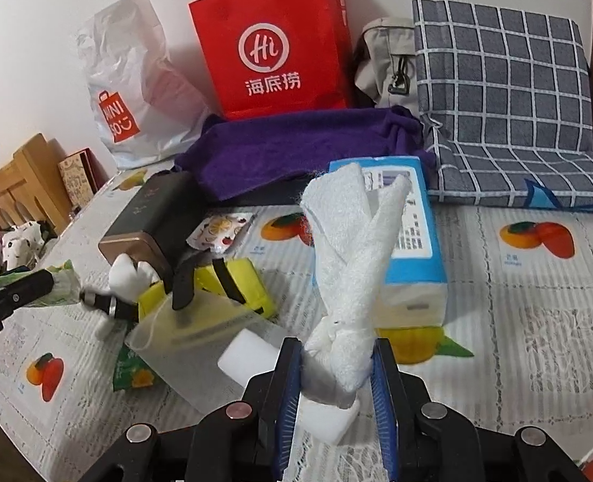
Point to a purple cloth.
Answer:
(292, 140)

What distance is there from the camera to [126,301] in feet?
0.900

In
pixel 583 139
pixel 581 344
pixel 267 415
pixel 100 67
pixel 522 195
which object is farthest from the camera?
pixel 100 67

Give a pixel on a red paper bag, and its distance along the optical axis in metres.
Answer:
(276,49), 0.459 metres

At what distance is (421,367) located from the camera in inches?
8.07

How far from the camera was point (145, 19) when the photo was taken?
421 mm

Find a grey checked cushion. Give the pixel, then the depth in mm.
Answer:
[507, 97], 348 mm

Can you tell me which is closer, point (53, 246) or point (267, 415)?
point (267, 415)

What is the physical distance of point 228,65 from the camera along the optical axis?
49.8 cm

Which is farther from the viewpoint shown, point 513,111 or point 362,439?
point 513,111

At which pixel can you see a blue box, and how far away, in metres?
[410, 232], 0.225 metres

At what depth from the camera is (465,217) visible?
11.95 inches

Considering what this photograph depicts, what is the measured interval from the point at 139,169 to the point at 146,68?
21.3 cm

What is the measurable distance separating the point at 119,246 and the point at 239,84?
0.351 meters

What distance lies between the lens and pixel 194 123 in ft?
1.847

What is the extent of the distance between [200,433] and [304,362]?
0.051m

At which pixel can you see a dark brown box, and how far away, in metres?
[153, 226], 0.318 metres

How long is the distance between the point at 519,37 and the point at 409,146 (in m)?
0.240

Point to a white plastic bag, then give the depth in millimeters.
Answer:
(131, 81), 460 millimeters

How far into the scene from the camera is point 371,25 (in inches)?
16.33

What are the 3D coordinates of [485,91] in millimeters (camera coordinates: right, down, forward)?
(240, -203, 352)

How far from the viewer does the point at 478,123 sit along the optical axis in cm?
37.2

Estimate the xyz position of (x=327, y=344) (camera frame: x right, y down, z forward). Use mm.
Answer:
(10, 36, 110)
